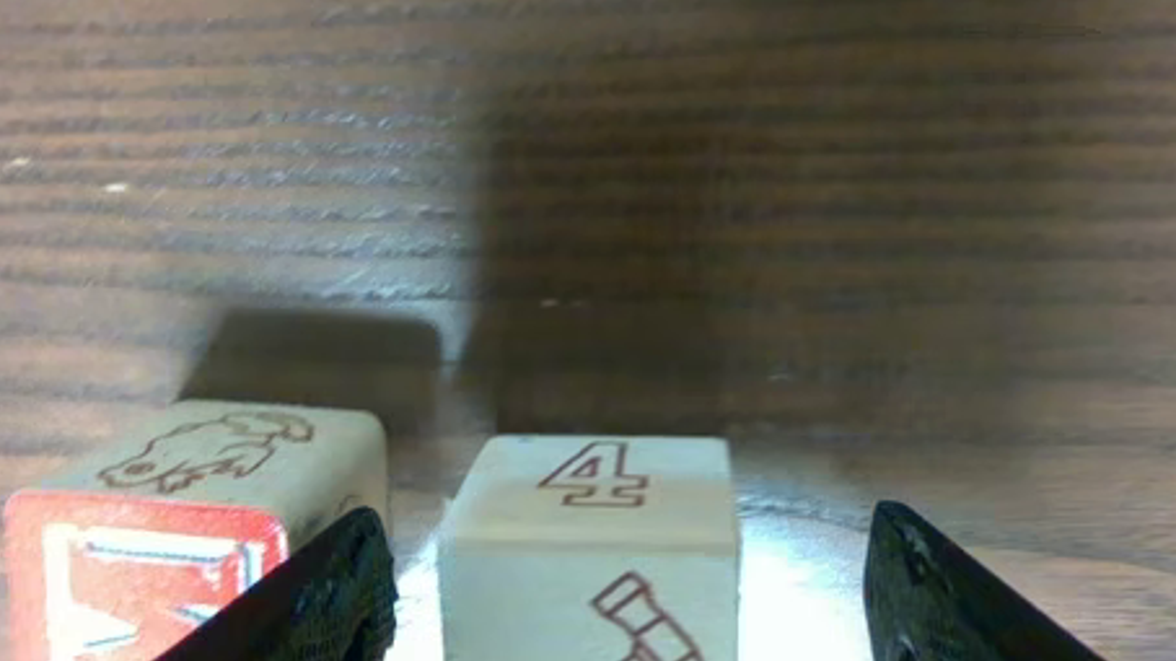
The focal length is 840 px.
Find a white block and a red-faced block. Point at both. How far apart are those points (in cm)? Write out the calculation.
White block: pixel (589, 524), depth ≈ 8.3 cm
Red-faced block: pixel (146, 535), depth ≈ 8.3 cm
Offset in the image plane ≈ 4.4 cm
Depth offset = 8.3 - 8.3 = 0.0 cm
Total distance = √(offset in the image plane² + depth offset²) = √(4.4² + 0.0²) = 4.4 cm
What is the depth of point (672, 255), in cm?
10.6
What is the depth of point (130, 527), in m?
0.083
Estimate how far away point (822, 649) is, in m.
0.113
